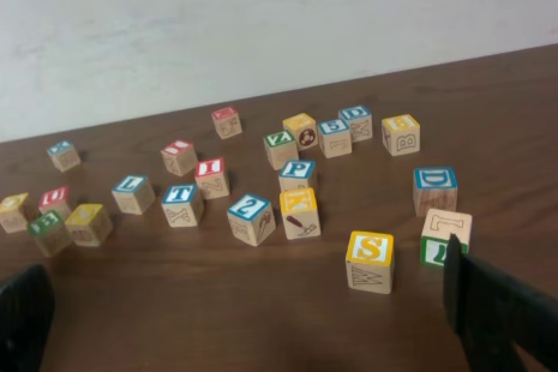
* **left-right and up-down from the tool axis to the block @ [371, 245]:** right by 0.089 metres, down by 0.101 metres
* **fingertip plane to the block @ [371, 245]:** 0.151 metres
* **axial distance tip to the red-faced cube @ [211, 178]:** 0.283 metres
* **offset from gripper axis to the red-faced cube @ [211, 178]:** left by 0.034 metres, down by 0.117 metres
